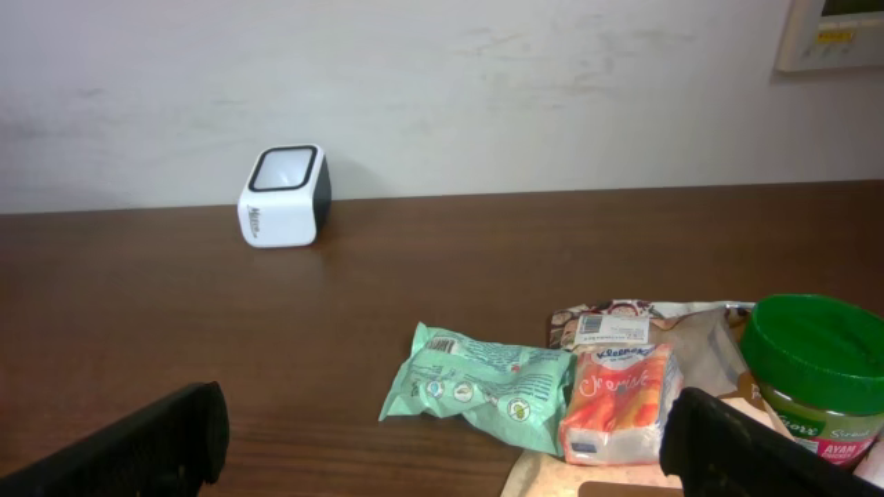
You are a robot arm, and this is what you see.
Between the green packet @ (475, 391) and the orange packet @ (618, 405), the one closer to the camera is the orange packet.
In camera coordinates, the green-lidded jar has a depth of 207 mm.
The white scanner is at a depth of 504 mm.
